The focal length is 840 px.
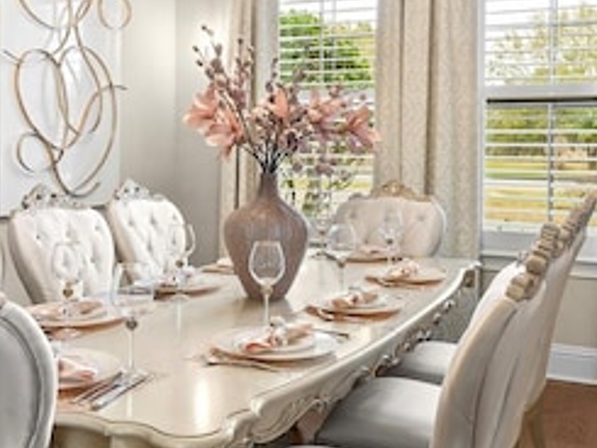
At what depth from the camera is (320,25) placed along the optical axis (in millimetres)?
4904

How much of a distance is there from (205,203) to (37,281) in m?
2.43

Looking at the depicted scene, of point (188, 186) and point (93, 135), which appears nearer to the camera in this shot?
point (93, 135)

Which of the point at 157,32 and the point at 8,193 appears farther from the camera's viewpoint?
the point at 157,32

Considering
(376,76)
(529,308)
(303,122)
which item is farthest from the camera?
(376,76)

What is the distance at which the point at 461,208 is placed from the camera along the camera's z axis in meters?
4.57

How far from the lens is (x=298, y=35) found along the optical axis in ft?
16.3

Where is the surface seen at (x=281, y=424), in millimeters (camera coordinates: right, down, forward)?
(-39, 417, 1795)

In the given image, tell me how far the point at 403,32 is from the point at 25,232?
2558 millimetres

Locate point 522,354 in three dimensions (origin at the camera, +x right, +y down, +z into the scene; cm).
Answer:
(47, 27, 181)

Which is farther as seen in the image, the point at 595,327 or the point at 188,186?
the point at 188,186

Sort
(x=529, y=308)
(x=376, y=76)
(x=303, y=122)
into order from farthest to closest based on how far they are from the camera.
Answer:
(x=376, y=76)
(x=303, y=122)
(x=529, y=308)

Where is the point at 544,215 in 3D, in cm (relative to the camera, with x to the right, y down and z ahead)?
(129, -6, 453)

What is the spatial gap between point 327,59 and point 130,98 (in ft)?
3.89

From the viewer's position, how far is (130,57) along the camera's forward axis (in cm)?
482

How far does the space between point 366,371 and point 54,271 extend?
4.09 feet

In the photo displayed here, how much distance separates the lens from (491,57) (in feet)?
15.0

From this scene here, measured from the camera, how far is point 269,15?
195 inches

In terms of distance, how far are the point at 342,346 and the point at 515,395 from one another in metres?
0.42

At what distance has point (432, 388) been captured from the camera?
2.62 metres

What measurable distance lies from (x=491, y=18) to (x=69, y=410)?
3588mm

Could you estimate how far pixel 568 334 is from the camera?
449 cm

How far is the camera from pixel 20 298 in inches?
156
